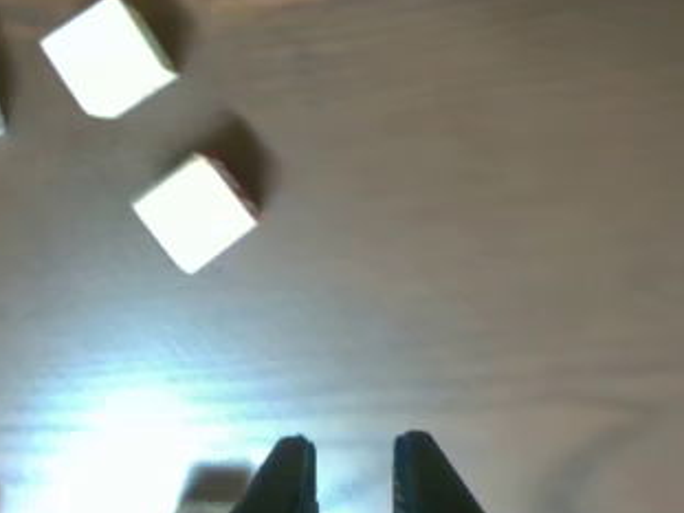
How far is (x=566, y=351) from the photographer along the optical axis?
0.944 ft

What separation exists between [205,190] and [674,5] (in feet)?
0.627

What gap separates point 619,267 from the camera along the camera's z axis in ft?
0.930

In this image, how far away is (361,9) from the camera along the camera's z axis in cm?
26.7

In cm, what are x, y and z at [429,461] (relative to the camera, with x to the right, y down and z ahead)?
(1.1, 2.4, 8.6)

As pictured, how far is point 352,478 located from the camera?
29.4cm

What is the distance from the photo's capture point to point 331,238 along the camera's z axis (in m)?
0.280

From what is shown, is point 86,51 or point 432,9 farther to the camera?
point 432,9

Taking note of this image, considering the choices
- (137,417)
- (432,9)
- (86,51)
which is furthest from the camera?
(137,417)

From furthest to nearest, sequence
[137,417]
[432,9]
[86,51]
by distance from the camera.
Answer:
[137,417], [432,9], [86,51]

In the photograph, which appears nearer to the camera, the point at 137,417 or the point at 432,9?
the point at 432,9

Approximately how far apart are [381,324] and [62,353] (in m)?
0.127

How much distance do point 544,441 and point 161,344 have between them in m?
0.159

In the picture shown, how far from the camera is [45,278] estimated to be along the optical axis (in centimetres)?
28.0

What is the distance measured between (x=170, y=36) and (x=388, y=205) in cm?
10.5

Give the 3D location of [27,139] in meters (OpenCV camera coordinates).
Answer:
(-0.121, -0.045, 0.272)

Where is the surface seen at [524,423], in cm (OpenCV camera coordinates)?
(7.4, 6.7, 29.2)

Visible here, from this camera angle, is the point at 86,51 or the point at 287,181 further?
the point at 287,181

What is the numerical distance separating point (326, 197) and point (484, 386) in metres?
0.099

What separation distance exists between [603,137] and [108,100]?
0.185 metres

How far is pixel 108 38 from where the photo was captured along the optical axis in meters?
0.238

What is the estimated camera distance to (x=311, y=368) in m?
0.287

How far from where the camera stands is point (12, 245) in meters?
0.278
